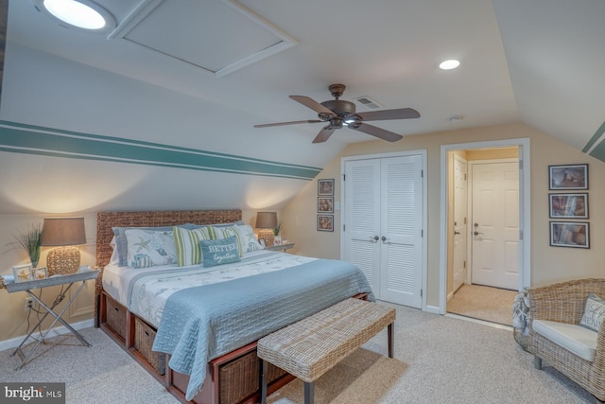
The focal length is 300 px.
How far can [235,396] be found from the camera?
6.69 ft

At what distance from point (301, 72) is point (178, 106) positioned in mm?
1271

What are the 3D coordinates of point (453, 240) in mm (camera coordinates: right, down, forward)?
(2158, 555, 4340)

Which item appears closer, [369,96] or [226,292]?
[226,292]

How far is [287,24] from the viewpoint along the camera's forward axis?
62.6 inches

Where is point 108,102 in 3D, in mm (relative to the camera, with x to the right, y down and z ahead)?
(-1554, -794, 2426)

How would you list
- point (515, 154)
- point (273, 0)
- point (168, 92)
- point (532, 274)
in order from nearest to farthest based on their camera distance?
point (273, 0) → point (168, 92) → point (532, 274) → point (515, 154)

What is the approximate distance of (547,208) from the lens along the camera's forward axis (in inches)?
124

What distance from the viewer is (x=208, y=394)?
6.42ft

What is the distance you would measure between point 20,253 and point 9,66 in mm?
1850

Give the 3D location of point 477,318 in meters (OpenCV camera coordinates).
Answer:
(2.12, 1.41, 3.67)

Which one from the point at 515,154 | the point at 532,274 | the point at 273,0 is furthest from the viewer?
the point at 515,154

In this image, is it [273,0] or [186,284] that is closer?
[273,0]

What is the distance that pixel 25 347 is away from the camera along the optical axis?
111 inches

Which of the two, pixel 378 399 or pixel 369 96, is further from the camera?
pixel 369 96

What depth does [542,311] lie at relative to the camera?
258 cm

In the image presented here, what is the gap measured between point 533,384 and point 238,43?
3240 millimetres

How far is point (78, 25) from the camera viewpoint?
1.61 meters

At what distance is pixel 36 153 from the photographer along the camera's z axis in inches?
98.0

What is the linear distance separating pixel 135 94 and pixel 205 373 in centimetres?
216

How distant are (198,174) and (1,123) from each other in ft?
5.91

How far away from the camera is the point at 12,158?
7.96ft

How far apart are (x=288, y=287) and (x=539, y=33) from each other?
216 cm
